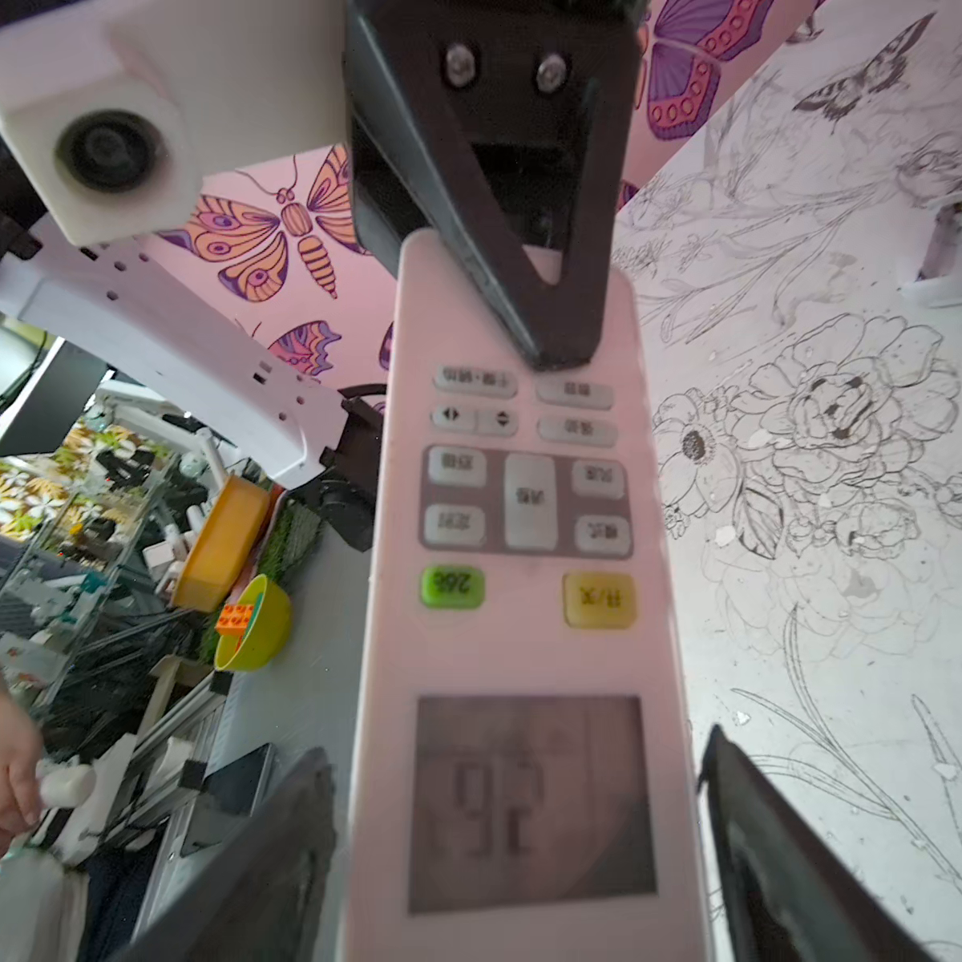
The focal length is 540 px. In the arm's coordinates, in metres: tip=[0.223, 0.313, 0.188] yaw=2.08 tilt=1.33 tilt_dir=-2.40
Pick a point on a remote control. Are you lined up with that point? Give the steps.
Remote control: pixel (527, 584)
Where the gripper would land if lowered straight down: (510, 778)
Gap right in the image: about 0.019 m
Gap up in the image: about 0.022 m
Image right, in the arm's axes = (cos(yaw), sin(yaw)) = (cos(2.08), sin(2.08)) = (-0.487, 0.873)
Image up, in the arm's axes = (-sin(yaw), cos(yaw)) = (-0.873, -0.487)
Move = gap right * image right + gap up * image up = 0.019 * (-0.487, 0.873) + 0.022 * (-0.873, -0.487) = (-0.028, 0.006) m
New position = tip + move = (0.223, 0.313) + (-0.028, 0.006) = (0.195, 0.319) m
Length of the move = sqrt((-0.028)^2 + 0.006^2) = 0.029 m
Lined up (within 0.02 m)? 0.029 >= 0.02, so no
